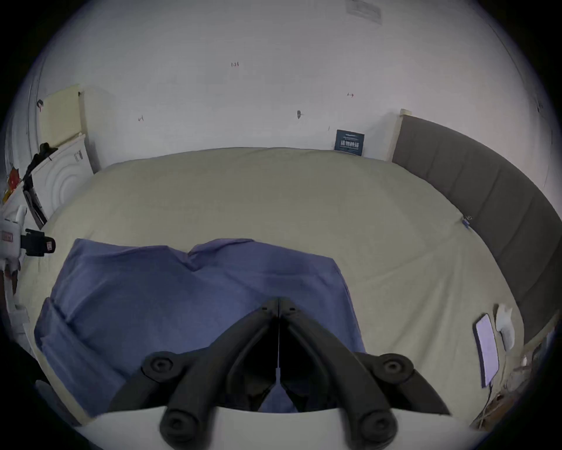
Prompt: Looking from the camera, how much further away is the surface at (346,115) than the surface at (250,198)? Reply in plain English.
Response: Approximately 13.7 inches.

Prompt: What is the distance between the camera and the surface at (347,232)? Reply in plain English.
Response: Roughly 12.1 inches from the viewpoint.

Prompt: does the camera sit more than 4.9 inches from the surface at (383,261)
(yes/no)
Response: Yes.

